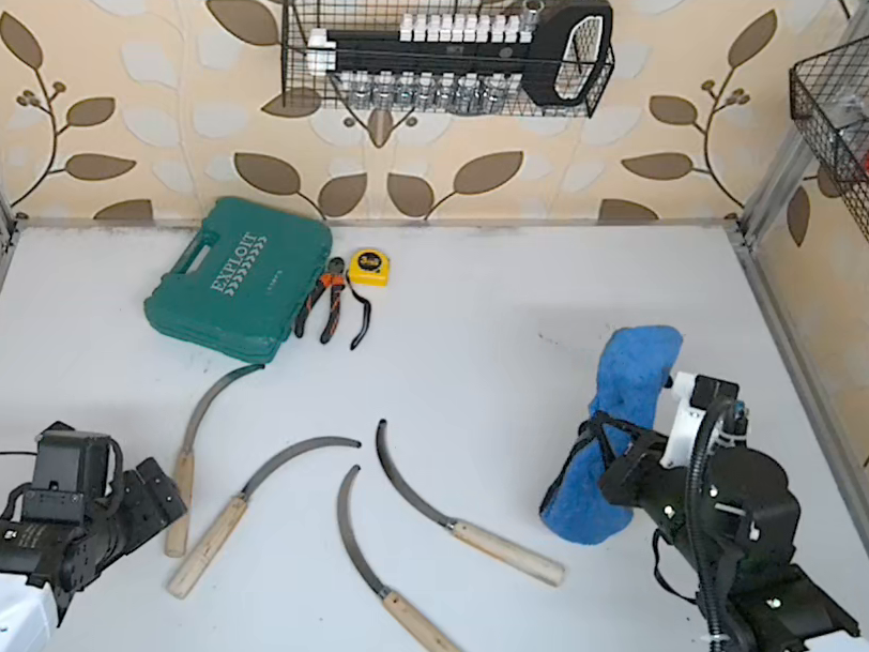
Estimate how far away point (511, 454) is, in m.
0.968
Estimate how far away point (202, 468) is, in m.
0.983
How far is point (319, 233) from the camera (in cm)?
117.2
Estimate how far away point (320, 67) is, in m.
0.856
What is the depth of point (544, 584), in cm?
87.3
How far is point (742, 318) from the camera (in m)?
1.127
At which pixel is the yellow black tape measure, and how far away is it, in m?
(368, 267), 1.147 m
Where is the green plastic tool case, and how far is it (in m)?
(240, 282), 1.091 m
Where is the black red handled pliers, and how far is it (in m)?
(336, 281), 1.144 m
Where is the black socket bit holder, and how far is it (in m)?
(561, 51), 0.853 m
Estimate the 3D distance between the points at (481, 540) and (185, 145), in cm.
68.3
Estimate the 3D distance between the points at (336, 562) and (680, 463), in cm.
38.8
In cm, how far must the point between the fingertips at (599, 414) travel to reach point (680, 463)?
10.8
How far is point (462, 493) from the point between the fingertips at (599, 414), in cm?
20.2
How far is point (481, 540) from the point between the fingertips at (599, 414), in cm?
20.6
